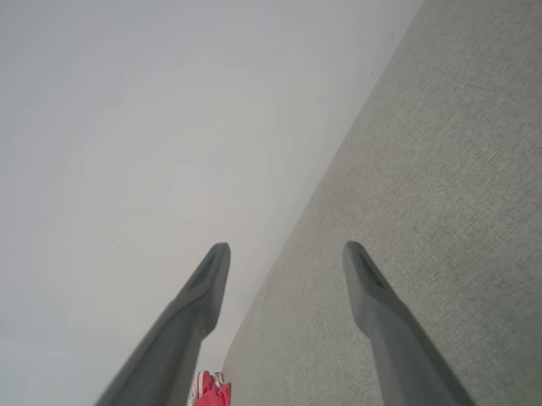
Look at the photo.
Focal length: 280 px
Prompt: Calculate the distance from the surface at column 407, row 235 to the surface at column 14, row 166. Report lengths in centimetres.
Response: 77.5 cm

Prompt: More than 100 cm between the camera and the surface at column 14, row 166? Return a boolean.
Response: False

Prompt: Compared with the surface at column 237, row 289, is the surface at column 407, row 235 farther from the camera? Return a boolean.
Response: False

Prompt: Find the distance between the surface at column 237, row 289 and the surface at column 143, row 145. Report lengths in centimetres.
Response: 46.7 cm

